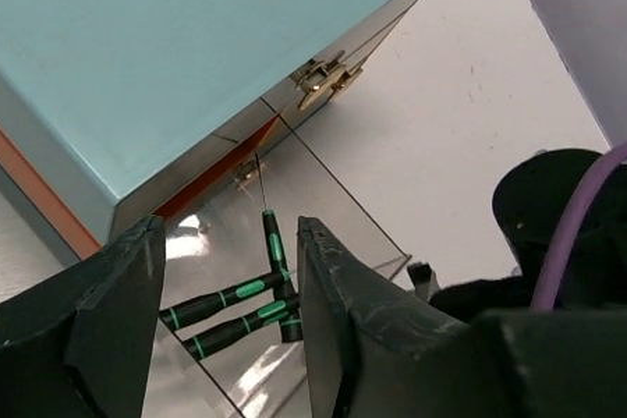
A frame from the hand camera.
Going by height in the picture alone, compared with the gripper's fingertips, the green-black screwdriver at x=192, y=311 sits lower.
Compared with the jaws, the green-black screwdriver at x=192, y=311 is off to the left.
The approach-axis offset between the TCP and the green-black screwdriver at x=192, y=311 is 8 cm.
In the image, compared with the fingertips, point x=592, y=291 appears lower.
